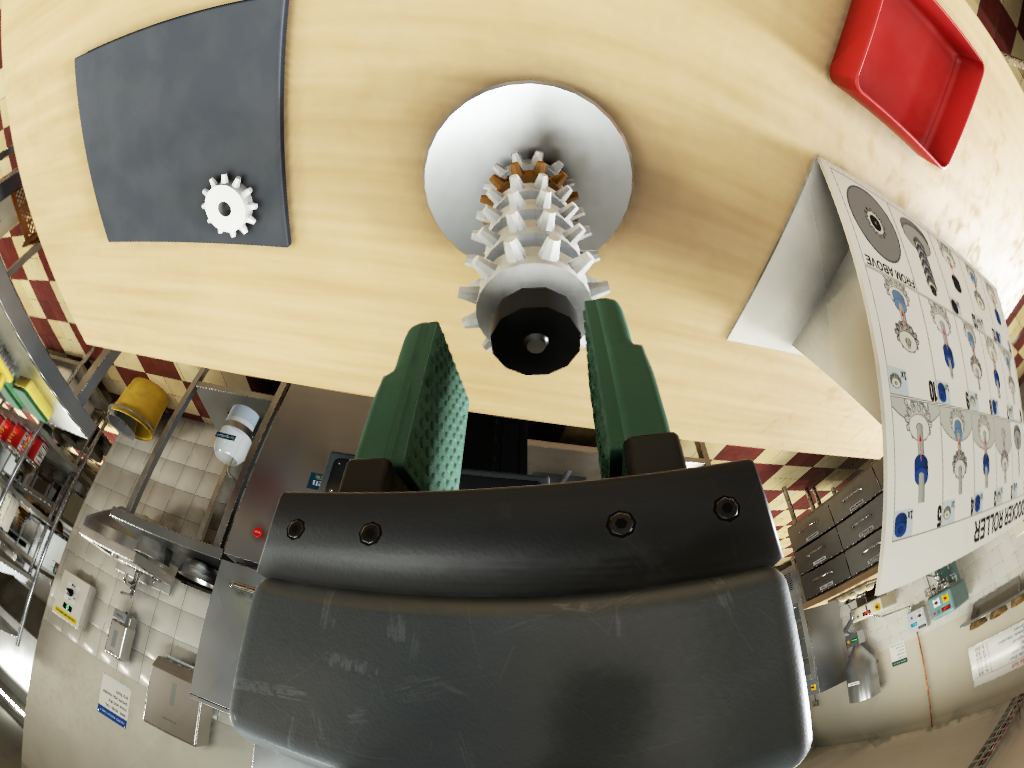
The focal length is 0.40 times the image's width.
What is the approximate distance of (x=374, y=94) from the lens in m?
0.207

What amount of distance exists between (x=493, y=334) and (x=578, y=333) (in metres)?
0.027

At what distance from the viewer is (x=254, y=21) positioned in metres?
0.149

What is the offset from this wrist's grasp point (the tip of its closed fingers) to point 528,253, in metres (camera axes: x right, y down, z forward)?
(0.003, -0.035, 0.002)

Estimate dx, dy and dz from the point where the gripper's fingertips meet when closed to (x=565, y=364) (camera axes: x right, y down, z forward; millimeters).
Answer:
(16, 2, 7)

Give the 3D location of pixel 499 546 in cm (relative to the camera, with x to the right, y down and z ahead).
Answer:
(-0.2, 2.6, 6.1)

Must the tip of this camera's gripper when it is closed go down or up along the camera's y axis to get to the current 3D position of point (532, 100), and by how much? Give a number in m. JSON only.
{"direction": "up", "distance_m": 0.158}

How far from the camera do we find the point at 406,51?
18.7 centimetres

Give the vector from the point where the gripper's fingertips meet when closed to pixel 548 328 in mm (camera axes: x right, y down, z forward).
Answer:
(9, -9, -4)

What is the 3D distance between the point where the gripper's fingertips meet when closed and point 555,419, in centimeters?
32.1

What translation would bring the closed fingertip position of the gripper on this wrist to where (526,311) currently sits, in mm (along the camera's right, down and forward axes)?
(2, -13, -9)

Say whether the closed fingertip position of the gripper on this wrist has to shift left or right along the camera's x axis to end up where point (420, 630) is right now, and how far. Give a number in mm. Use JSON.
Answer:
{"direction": "left", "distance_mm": 16}

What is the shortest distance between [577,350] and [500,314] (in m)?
0.028

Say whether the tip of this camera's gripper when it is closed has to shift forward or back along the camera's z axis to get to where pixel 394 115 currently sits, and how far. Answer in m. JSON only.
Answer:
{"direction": "forward", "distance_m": 0.088}

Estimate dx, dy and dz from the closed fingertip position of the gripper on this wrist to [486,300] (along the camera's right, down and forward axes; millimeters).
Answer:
(-12, -20, 8)

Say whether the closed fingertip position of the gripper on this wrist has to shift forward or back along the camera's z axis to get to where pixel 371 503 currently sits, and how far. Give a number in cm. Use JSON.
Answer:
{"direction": "back", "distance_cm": 6.0}

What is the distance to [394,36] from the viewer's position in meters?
0.179

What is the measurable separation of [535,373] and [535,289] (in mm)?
30

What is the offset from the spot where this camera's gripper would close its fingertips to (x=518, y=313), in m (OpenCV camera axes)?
(-0.001, -0.013, -0.008)

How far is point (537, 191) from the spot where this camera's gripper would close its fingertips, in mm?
95
